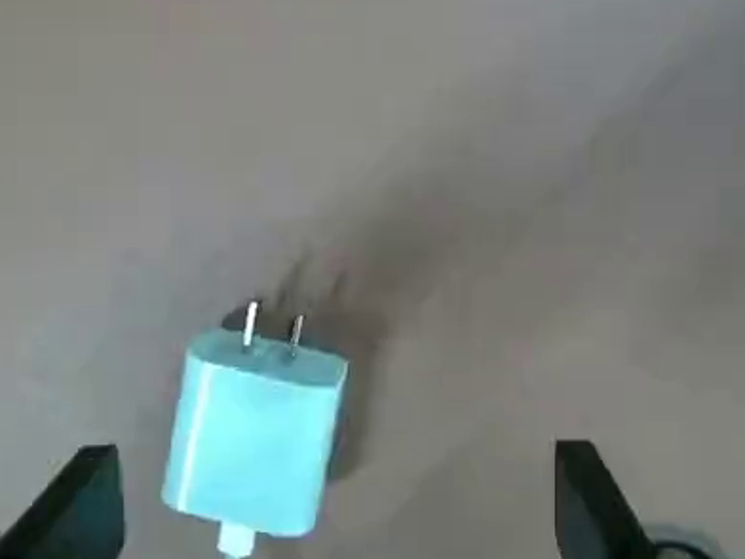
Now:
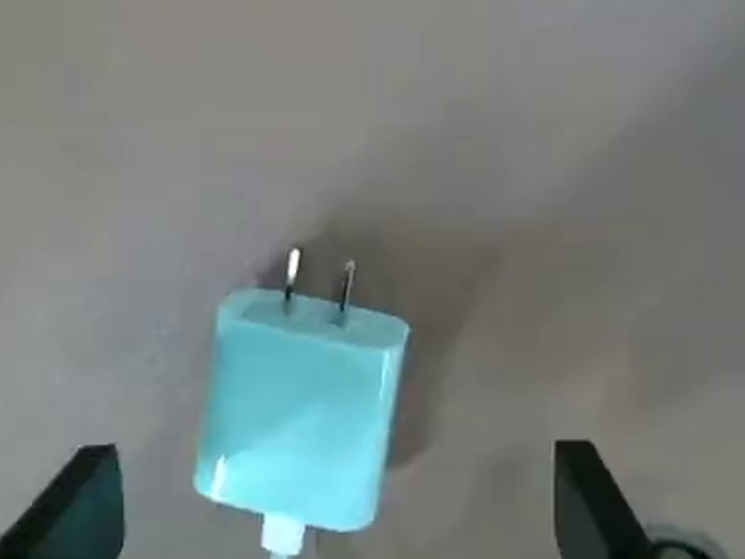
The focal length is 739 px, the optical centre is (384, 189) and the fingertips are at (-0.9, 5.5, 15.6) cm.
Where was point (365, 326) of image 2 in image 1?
[311, 366]
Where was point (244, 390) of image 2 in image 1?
[207, 419]
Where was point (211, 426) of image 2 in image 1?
[179, 449]
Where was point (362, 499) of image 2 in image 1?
[305, 510]
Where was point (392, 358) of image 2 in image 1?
[332, 395]
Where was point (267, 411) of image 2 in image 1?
[225, 439]
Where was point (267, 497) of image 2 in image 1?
[224, 508]
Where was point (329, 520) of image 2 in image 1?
[277, 527]
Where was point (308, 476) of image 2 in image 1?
[259, 492]
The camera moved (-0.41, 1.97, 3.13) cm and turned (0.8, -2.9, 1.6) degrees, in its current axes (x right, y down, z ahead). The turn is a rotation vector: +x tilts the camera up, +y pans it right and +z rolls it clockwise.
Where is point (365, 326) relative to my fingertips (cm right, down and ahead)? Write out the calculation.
Match in image 1: (311, 366)
Lens distortion: small
Without the rotation = (311, 366) rotated by (-0.8, 2.9, -1.6) degrees = (354, 378)
Disparity in y = 378 - 326 = 52 px
Pixels from centre = 378 - 189 = 189 px
Depth = (focal length * move down - pixels from centre * move ahead) / disparity = (739 * 1.97 - 189 * 3.13) / 52 = (1455.83 - 591.57) / 52 = 864.26 / 52 = 16.6 cm
Right of the camera = (x - centre x) * depth / focal length = (365 - 384) * 16.6 / 739 = -0.4 cm
Down from the camera = (y - centre y) * depth / focal length = (326 - 189) * 16.6 / 739 = 3.1 cm
Offset = (right, down, depth) - fingertips = (-0.4, 3.1, 16.6) - (-0.9, 5.5, 15.6) = (0.5, -2.4, 1.0) cm
Between the fingers? no
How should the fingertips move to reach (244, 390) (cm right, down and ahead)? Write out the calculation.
Match in image 1: (207, 419)
Lens distortion: small
Without the rotation = (207, 419) rotated by (-0.8, 2.9, -1.6) degrees = (252, 432)
Disparity in y = 432 - 390 = 42 px
Pixels from centre = 432 - 189 = 243 px
Depth = (focal length * move down - pixels from centre * move ahead) / disparity = (739 * 1.97 - 243 * 3.13) / 42 = (1455.83 - 760.59) / 42 = 695.24 / 42 = 16.6 cm
Right of the camera = (x - centre x) * depth / focal length = (244 - 384) * 16.6 / 739 = -3.1 cm
Down from the camera = (y - centre y) * depth / focal length = (390 - 189) * 16.6 / 739 = 4.5 cm
Offset = (right, down, depth) - fingertips = (-3.1, 4.5, 16.6) - (-0.9, 5.5, 15.6) = (-2.2, -1.0, 1.0) cm
Between the fingers? maybe
